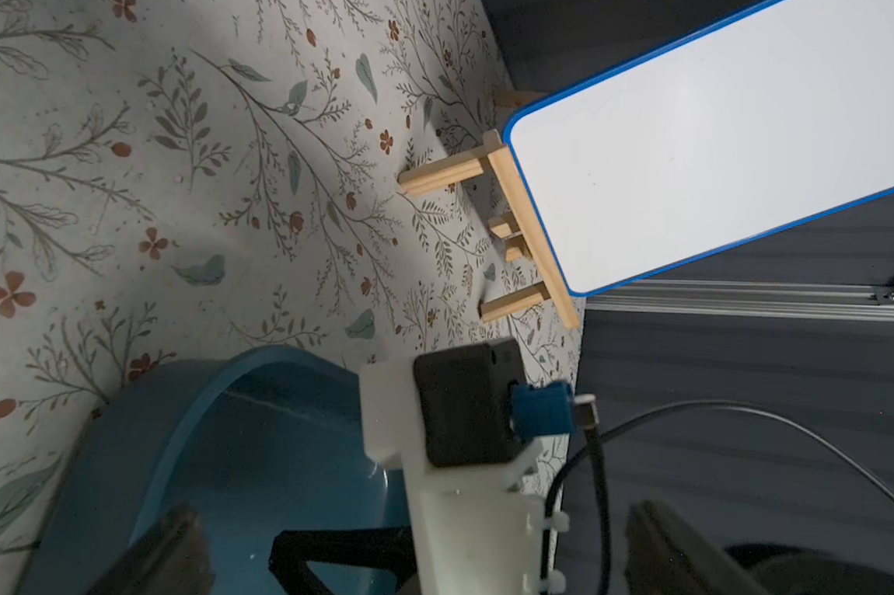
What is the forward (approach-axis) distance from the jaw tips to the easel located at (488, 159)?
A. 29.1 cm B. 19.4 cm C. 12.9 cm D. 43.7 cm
A
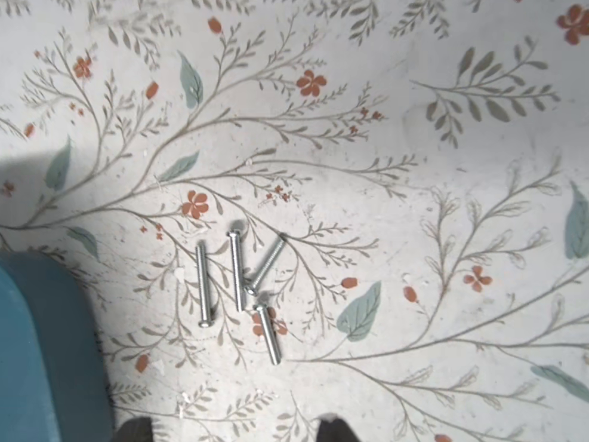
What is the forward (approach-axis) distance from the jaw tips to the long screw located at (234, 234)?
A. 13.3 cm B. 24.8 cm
A
